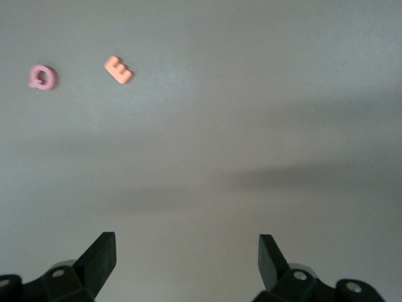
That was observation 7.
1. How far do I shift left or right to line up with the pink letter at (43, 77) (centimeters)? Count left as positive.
+21.0
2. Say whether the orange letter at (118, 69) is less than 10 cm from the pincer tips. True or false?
false
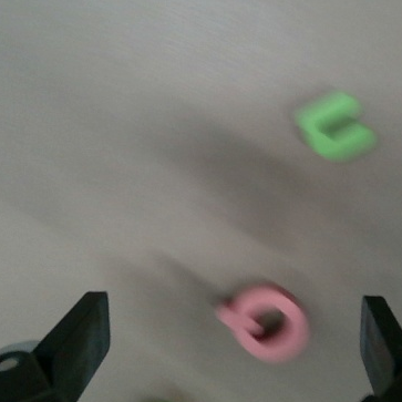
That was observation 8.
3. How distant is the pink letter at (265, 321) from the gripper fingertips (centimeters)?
4.2
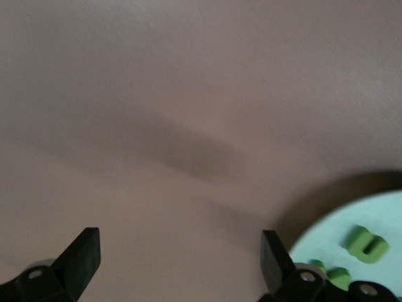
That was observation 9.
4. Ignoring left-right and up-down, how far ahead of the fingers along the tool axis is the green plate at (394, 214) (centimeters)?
4.1
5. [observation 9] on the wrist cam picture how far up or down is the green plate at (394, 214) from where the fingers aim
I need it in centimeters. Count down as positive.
-0.2
